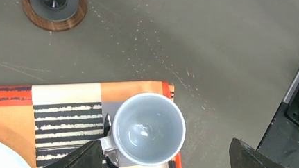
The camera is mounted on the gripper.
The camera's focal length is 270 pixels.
(1) Figure out the distance from the fingertips to the grey mug at <148, 130>. Give it in millimetres.
Solution: Around 235 mm to the grey mug at <148, 130>.
